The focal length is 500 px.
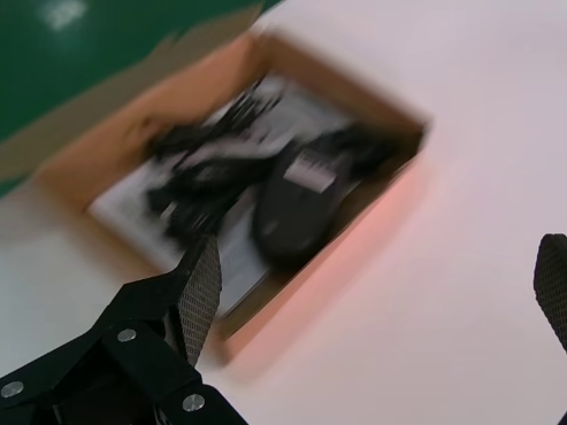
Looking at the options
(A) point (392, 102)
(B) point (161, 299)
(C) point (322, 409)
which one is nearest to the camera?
(B) point (161, 299)

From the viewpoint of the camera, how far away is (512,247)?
0.380m

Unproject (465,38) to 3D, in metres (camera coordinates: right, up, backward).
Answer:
(0.196, 0.188, -0.519)

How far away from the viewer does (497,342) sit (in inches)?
13.36

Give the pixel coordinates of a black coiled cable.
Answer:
[216,175]

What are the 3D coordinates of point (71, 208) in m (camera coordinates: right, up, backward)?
(-0.157, 0.003, -0.399)

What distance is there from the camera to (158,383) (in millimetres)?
94

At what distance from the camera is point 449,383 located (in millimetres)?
325

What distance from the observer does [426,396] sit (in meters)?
0.321

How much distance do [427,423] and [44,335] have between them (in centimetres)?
25.8

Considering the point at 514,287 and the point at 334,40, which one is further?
the point at 334,40

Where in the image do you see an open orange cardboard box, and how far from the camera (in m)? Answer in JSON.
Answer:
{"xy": [336, 76], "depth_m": 0.447}

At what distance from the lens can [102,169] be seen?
0.418 meters

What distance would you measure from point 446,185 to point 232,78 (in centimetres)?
22.1

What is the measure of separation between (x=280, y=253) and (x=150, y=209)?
4.70 inches

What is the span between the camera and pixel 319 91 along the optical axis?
47.2 cm

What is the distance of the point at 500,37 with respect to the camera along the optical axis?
0.521 m

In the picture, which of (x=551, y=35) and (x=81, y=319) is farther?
(x=551, y=35)

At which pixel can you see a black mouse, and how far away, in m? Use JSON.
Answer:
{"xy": [303, 191], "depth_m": 0.380}

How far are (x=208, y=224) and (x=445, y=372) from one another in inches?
8.10
